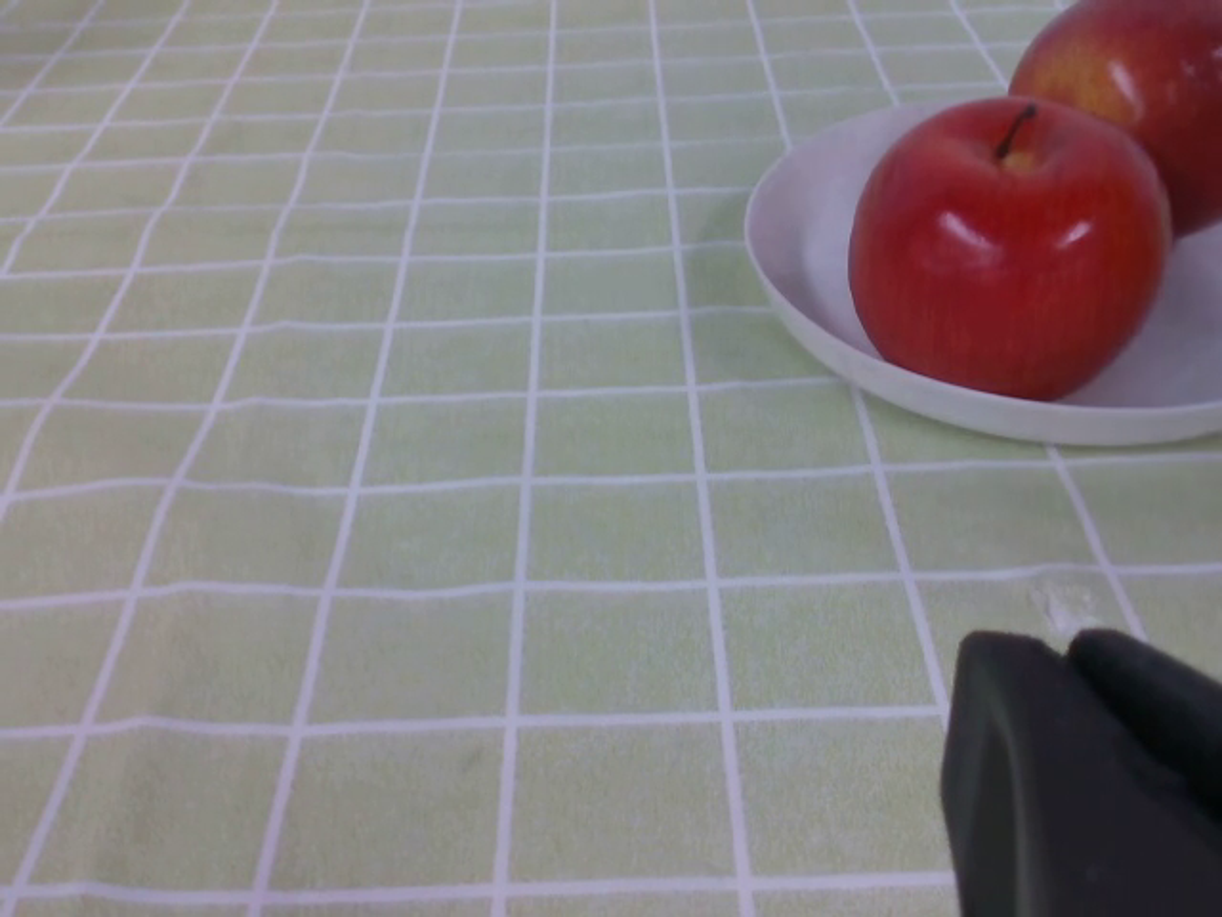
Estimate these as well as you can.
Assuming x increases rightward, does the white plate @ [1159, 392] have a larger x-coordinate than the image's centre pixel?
yes
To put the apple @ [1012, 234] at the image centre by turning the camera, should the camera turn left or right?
right
